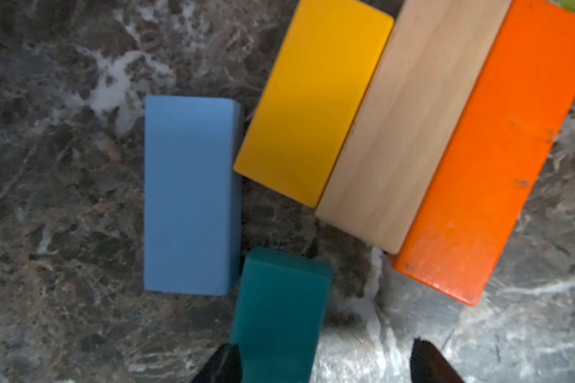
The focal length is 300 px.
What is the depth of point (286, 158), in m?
0.095
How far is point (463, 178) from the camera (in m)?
0.095
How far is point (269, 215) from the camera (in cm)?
11.2
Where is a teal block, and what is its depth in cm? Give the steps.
Position in the image: (277, 332)
Edge pixels: (230, 342), (314, 360)
Size in the image = sqrt((314 - 230)^2 + (360 - 342)^2) = 86 px
Real size: about 2.8 cm
Distance from the camera = focal length * real size / size in the image = 300 * 2.8 / 86 = 9.8 cm
